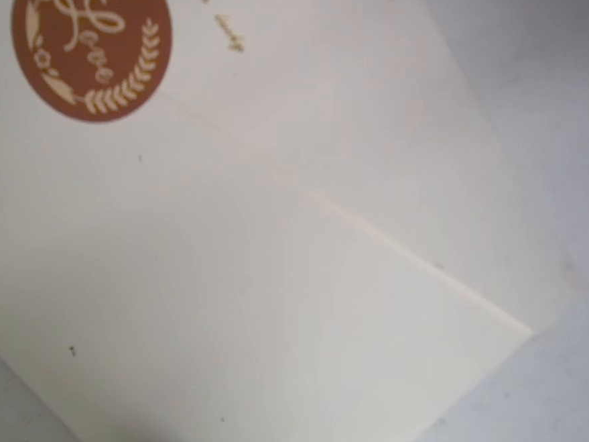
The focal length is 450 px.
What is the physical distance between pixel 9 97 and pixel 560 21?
0.114m

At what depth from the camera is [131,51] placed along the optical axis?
8.6cm

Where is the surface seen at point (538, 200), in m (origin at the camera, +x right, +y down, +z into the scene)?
(0.051, -0.003, 0.122)

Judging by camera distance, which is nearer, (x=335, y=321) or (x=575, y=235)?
(x=335, y=321)

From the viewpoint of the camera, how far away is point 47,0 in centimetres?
7.9

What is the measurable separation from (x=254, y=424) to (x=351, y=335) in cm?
2.9

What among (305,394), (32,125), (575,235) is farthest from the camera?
(575,235)

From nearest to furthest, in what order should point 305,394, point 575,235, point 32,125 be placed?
point 32,125 → point 305,394 → point 575,235

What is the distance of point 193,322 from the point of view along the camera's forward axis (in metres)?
0.094

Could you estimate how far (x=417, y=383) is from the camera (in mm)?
116

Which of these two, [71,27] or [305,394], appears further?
[305,394]

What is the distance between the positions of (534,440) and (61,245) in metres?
0.124

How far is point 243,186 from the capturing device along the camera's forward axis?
96 mm

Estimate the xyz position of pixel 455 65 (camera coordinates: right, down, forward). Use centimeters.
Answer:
(3.0, -2.9, 11.1)

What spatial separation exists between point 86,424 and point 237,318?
0.040 metres

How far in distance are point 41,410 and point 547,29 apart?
131 mm

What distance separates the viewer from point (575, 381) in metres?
0.132

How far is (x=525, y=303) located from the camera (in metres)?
0.124

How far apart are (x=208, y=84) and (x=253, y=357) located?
0.055 meters

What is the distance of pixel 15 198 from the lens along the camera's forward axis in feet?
0.257

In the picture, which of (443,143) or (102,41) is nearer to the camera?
(102,41)

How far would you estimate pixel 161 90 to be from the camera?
0.088m

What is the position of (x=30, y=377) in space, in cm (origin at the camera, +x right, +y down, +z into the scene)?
(-5.5, 3.0, 8.1)
